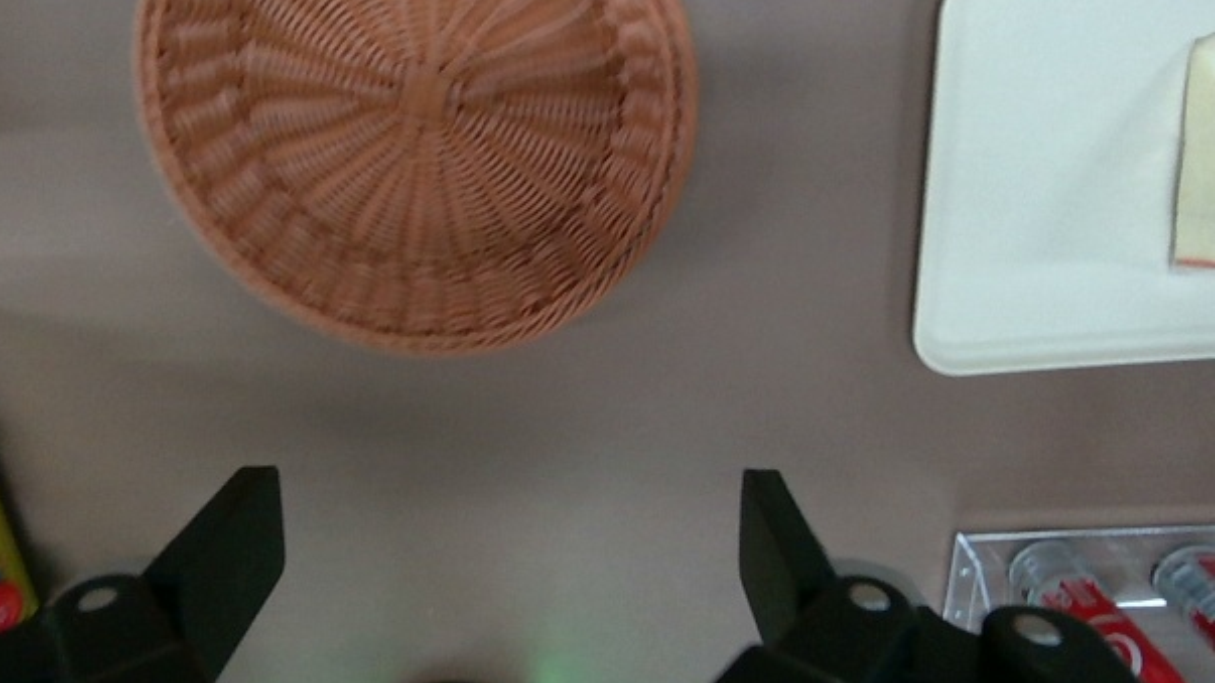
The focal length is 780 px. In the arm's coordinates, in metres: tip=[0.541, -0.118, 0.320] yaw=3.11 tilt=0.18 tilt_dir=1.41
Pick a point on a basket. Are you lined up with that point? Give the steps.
Basket: pixel (416, 69)
Spot straight below the gripper: (563, 140)
Gap right in the image: about -0.084 m
Gap up in the image: about 0.042 m
Image right, in the arm's axes = (cos(yaw), sin(yaw)) = (cos(3.11), sin(3.11)) = (-1.000, 0.032)
Image up, in the arm's axes = (-sin(yaw), cos(yaw)) = (-0.032, -1.000)
Move = gap right * image right + gap up * image up = -0.084 * (-1.000, 0.032) + 0.042 * (-0.032, -1.000) = (0.083, -0.045) m
Target = tip + move = (0.541, -0.118) + (0.083, -0.045) = (0.624, -0.163) m
Length of the move = sqrt(0.083^2 + (-0.045)^2) = 0.094 m
Lined up (within 0.02 m)? 0.094 >= 0.02, so no
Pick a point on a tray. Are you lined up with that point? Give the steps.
Tray: pixel (1056, 180)
Spot straight below the gripper: (563, 140)
Gap right in the image: about 0.299 m
Gap up in the image: about -0.028 m
Image right, in the arm's axes = (cos(yaw), sin(yaw)) = (cos(3.11), sin(3.11)) = (-1.000, 0.032)
Image up, in the arm's axes = (-sin(yaw), cos(yaw)) = (-0.032, -1.000)
Move = gap right * image right + gap up * image up = 0.299 * (-1.000, 0.032) + (-0.028) * (-0.032, -1.000) = (-0.298, 0.038) m
Target = tip + move = (0.541, -0.118) + (-0.298, 0.038) = (0.243, -0.080) m
Length of the move = sqrt((-0.298)^2 + 0.038^2) = 0.300 m
Lined up (within 0.02 m)? 0.300 >= 0.02, so no
